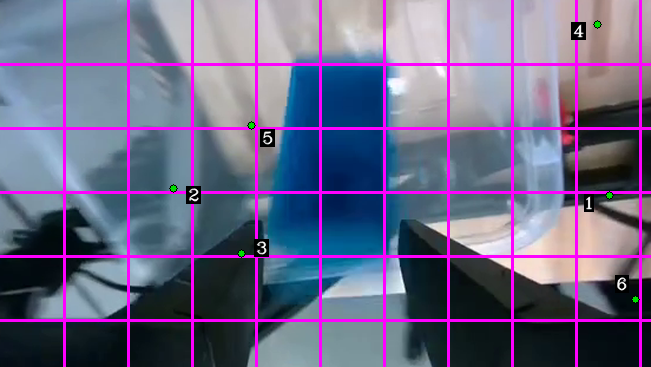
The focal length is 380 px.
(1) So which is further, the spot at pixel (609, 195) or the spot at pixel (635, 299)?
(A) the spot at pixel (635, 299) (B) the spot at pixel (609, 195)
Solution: (A) the spot at pixel (635, 299)
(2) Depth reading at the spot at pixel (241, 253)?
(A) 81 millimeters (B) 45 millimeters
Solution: (A) 81 millimeters
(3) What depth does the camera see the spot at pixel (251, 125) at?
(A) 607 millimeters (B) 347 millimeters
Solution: (B) 347 millimeters
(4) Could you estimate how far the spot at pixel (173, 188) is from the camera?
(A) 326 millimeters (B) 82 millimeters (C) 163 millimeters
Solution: (A) 326 millimeters
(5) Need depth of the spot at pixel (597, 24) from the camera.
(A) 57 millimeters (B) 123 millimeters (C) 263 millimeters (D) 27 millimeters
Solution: (C) 263 millimeters
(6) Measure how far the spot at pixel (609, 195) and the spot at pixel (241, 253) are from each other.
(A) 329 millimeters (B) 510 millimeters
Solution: (A) 329 millimeters
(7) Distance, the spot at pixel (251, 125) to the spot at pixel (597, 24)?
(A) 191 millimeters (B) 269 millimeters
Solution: (B) 269 millimeters
